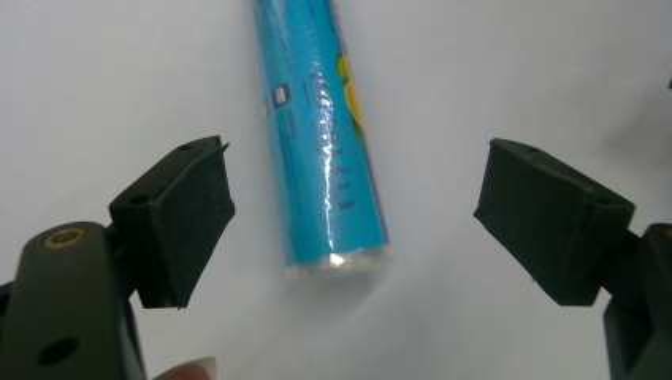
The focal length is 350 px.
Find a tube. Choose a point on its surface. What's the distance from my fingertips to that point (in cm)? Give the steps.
Where the fingertips would meet: pixel (351, 175), depth ≈ 10.8 cm
Tube: pixel (325, 135), depth ≈ 19.2 cm
Forward = object depth - fingertip depth = 19.2 - 10.8 = 8.4 cm
Right of the fingertips ≈ -1.1 cm
Down from the fingertips ≈ -2.6 cm
Straight-line distance = √(forward² + right² + down²) = √(8.4² + (-1.1)² + (-2.6)²) = 8.9 cm
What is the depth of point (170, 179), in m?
0.078
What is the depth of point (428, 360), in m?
0.206
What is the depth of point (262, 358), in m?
0.195
